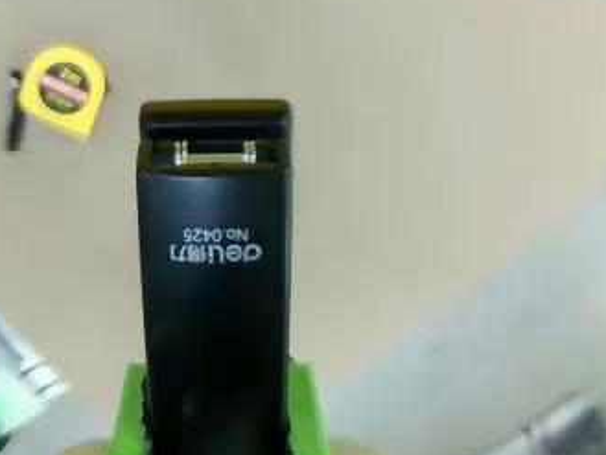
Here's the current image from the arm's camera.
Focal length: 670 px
What's the depth of the surface at 61,387 in this frame? -> 744 millimetres
What's the depth of the surface at 258,315 in this frame? -> 112 millimetres
What's the depth of the surface at 441,46 in this frame? -> 515 millimetres
What's the depth of the surface at 577,284 in this frame? -> 1793 millimetres
What's the depth of the surface at 575,199 in this frame? -> 594 millimetres
What's the depth of the surface at 315,164 in this frame? -> 534 millimetres
Give an estimate of the distance between the surface at 575,199 and the surface at 258,315. -> 551 millimetres
